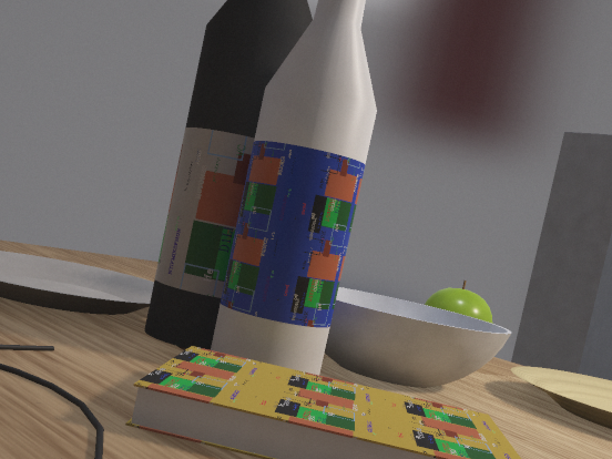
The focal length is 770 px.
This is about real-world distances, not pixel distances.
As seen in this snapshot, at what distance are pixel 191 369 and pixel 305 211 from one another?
0.139m

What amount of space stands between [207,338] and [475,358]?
0.635 ft

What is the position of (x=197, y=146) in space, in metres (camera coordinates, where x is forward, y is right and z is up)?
(0.547, -0.077, 0.059)

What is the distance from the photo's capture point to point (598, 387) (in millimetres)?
721

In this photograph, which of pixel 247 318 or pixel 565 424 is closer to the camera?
pixel 247 318

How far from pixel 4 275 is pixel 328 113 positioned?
0.372 metres

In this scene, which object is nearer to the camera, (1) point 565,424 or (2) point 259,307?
(2) point 259,307

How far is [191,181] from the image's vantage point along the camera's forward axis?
547 mm

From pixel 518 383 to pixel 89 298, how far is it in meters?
0.407

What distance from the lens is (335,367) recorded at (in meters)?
0.593

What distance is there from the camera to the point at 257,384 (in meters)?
0.385

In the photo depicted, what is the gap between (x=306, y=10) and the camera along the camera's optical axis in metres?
0.566

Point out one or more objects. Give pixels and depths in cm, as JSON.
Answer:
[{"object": "bowl", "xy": [408, 340], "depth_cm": 53.5}, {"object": "bottle", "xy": [224, 140], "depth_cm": 53.9}]

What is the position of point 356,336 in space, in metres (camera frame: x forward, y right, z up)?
(0.547, 0.036, -0.076)

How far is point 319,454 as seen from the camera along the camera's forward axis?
1.071 ft

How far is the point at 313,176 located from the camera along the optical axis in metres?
0.480

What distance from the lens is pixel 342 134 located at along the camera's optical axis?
48.4 centimetres
